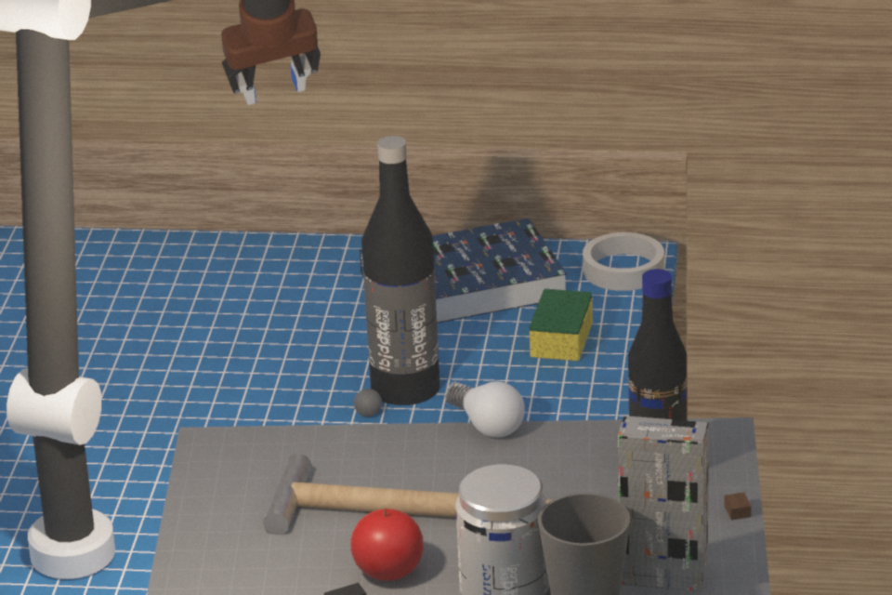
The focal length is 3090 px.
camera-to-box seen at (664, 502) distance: 3.0 metres
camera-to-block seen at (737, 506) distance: 3.1 metres
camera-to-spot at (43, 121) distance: 2.9 metres
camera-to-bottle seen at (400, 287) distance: 3.3 metres
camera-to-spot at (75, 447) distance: 3.0 metres
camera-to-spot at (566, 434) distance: 3.3 metres
